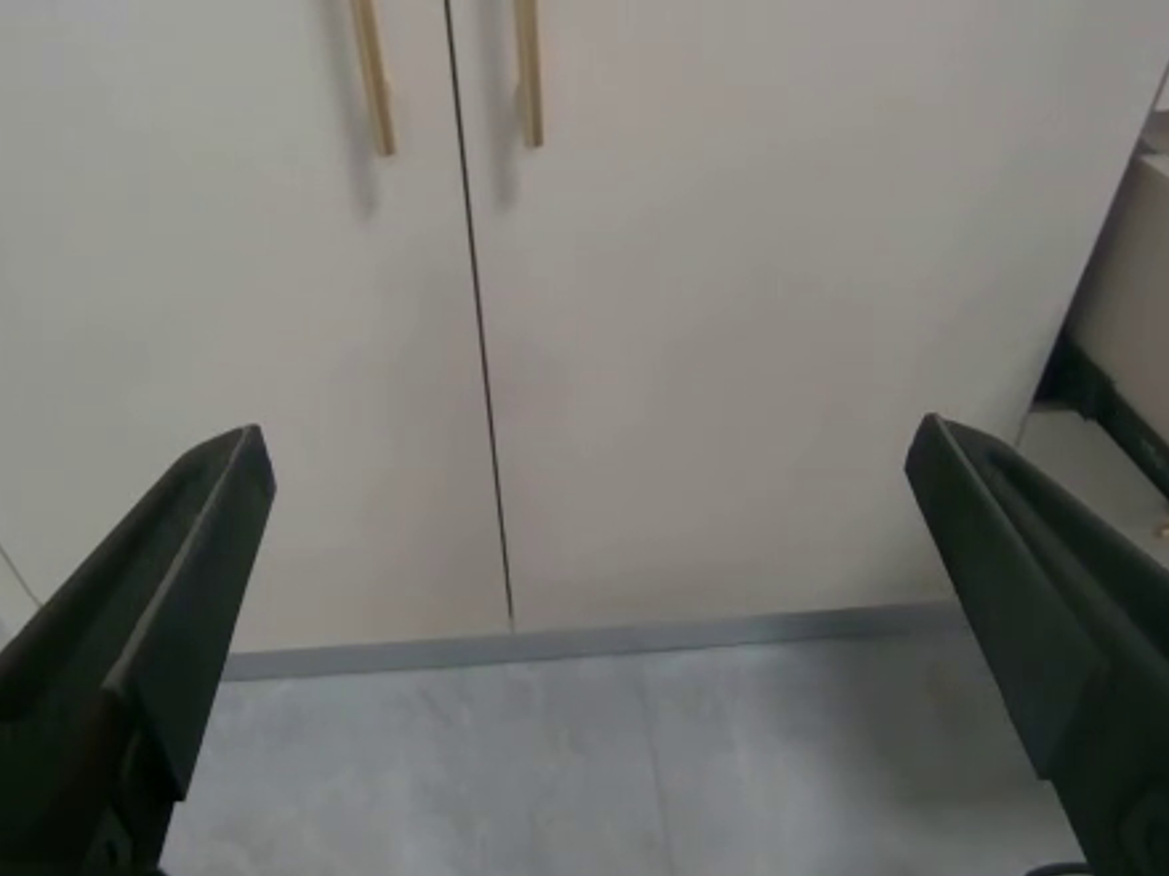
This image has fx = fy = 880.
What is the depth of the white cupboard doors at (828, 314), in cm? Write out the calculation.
Real size ≈ 40.0 cm
Endpoints: (485, 314), (1063, 314)
Apparent size = 1063 − 485 = 578 px
Distance = focal length × real size ÷ apparent size = 880 × 40.0 ÷ 578 = 60.9 cm
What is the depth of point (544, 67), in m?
0.470
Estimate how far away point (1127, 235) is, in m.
0.561
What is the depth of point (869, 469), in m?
0.691
